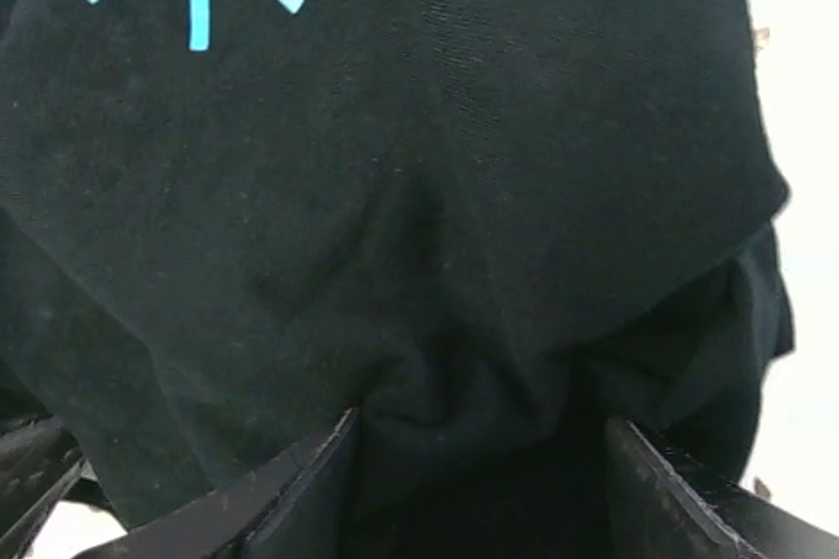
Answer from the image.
Along the tool's pointing axis, how far past the tip is the cloth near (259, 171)?
A) 10.4 cm B) 6.3 cm C) 2.3 cm D) 3.8 cm
C
how much to nudge the hand left or right for the cloth
A) 4.0 cm right B) 4.0 cm left
B
